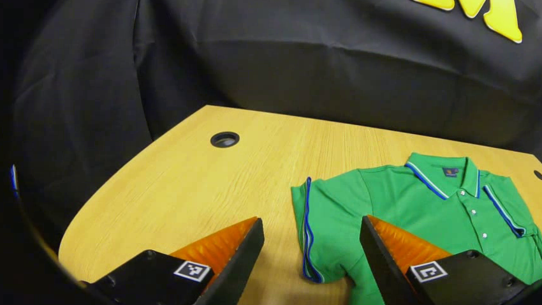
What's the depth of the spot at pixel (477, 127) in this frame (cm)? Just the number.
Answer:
31.1
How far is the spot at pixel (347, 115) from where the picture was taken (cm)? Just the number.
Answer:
42.4
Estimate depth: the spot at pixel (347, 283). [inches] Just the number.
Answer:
5.6
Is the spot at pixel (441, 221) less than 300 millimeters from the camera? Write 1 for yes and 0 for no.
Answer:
1
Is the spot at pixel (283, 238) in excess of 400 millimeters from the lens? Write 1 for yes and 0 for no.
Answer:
0
